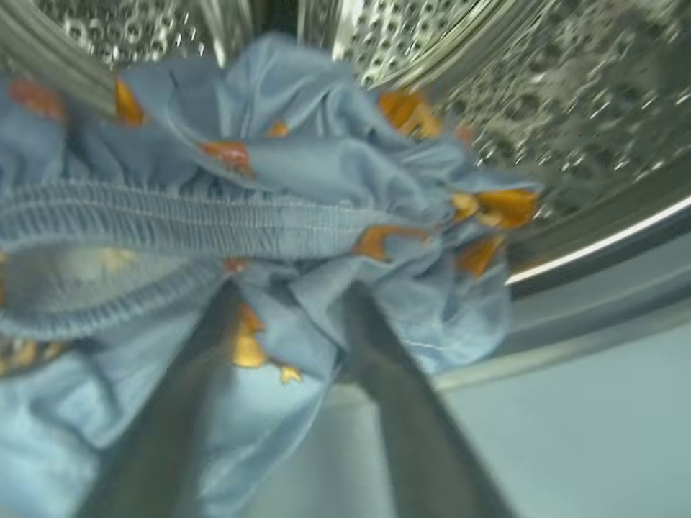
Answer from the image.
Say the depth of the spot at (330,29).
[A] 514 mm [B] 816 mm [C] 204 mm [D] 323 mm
D
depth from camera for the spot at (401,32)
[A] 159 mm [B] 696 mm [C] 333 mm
C
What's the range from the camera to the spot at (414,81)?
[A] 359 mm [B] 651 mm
A
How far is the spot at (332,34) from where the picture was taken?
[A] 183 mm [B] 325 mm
B
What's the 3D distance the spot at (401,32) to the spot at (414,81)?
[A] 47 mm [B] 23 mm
A
